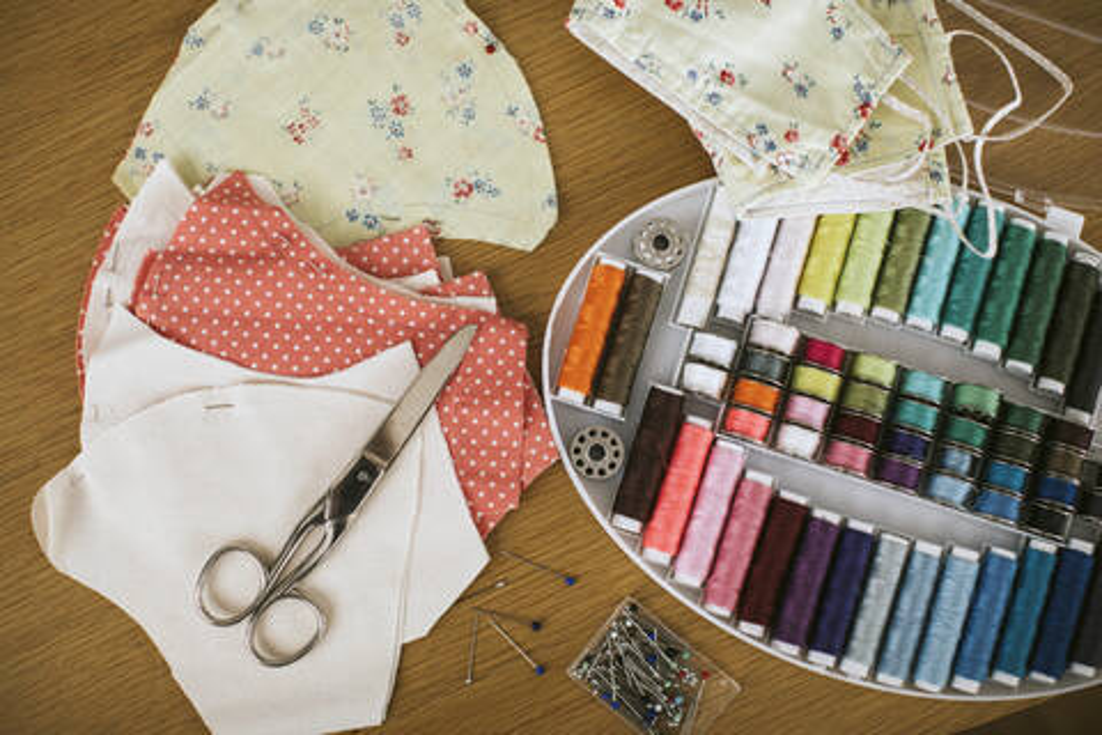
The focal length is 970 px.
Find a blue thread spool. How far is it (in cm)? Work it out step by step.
Pixel: (910, 614)
Opposite edges: (889, 683), (928, 543)
Apparent size = √((928 − 889)² + (683 − 543)²) = 145 px
Real size ≈ 5.4 cm
Depth = focal length × real size / apparent size = 970 × 5.4 / 145 = 36.1 cm
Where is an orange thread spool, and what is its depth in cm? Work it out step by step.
Pixel: (591, 331)
Opposite edges: (568, 398), (614, 262)
Apparent size = √((614 − 568)² + (398 − 262)²) = 144 px
Real size ≈ 5.2 cm
Depth = focal length × real size / apparent size = 970 × 5.2 / 144 = 35.0 cm
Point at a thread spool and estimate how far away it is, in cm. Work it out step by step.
Pixel: (678, 492)
Opposite edges: (655, 561), (701, 419)
Apparent size = √((701 − 655)² + (561 − 419)²) = 149 px
Real size ≈ 5.4 cm
Depth = focal length × real size / apparent size = 970 × 5.4 / 149 = 35.2 cm
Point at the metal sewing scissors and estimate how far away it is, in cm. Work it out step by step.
Pixel: (331, 513)
Opposite edges: (223, 625), (476, 327)
Apparent size = √((476 − 223)² + (625 − 327)²) = 391 px
Real size ≈ 13.9 cm
Depth = focal length × real size / apparent size = 970 × 13.9 / 391 = 34.5 cm
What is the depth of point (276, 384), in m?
0.36
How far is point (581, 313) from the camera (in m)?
0.36
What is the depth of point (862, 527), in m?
0.36
